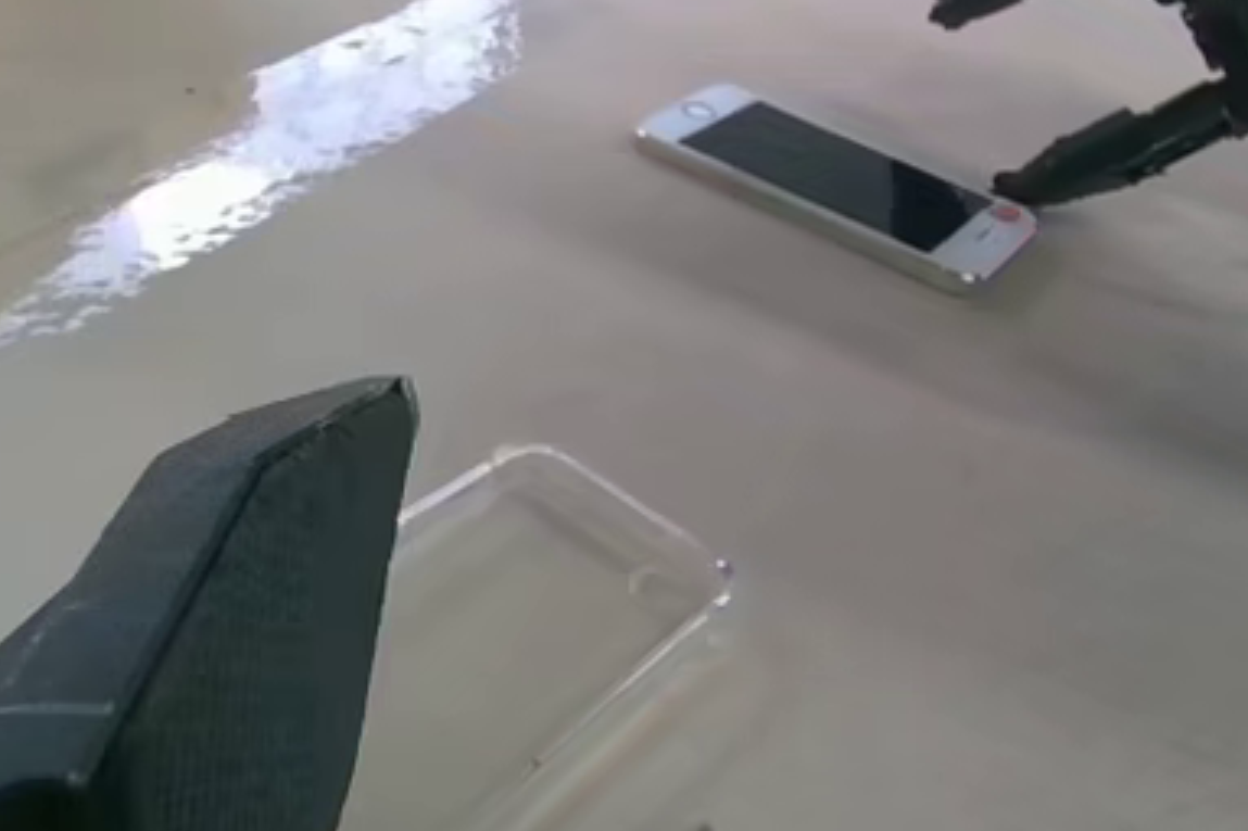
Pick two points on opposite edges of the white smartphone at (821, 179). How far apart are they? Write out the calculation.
Real span ≈ 11.6 cm
Edge pixels: (664, 111), (1008, 260)
Span in the image = √((1008 − 664)² + (260 − 111)²) = 375 px
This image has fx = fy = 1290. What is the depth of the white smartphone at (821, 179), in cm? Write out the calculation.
Distance = focal length × real span ÷ span in the image = 1290 × 11.6 ÷ 375 = 39.9 cm
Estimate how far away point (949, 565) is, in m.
0.263
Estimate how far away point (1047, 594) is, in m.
0.261
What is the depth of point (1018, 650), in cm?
24.8
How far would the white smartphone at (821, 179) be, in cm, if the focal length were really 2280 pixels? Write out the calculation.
Distance = focal length × real span ÷ span in the image = 2280 × 11.6 ÷ 375 = 70.5 cm
